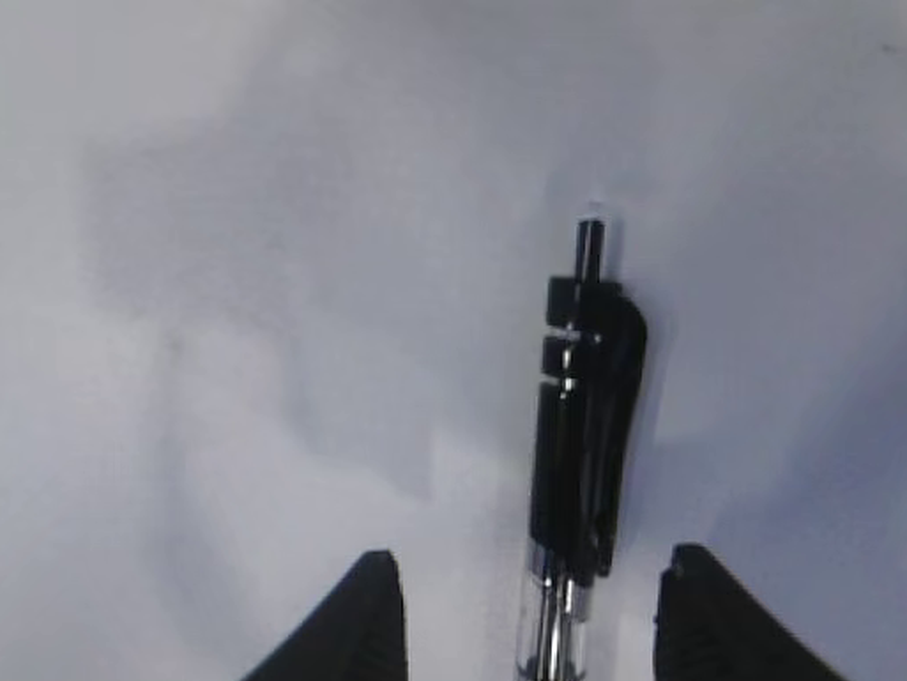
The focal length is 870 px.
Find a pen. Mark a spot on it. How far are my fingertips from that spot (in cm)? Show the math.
Where the fingertips would meet: at (524, 572), depth: about 12.1 cm
Pen: at (596, 331), depth: about 13.1 cm
Ahead = object depth - fingertip depth = 13.1 - 12.1 = 1.0 cm
Right of the fingertips: about 1.1 cm
Down from the fingertips: about -3.4 cm
Total distance = sqrt(ahead^2 + right^2 + down^2) = sqrt(1.0^2 + 1.1^2 + (-3.4)^2) = 3.7 cm
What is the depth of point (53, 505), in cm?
16.7
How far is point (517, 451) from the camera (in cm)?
14.8
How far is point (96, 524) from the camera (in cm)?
16.6
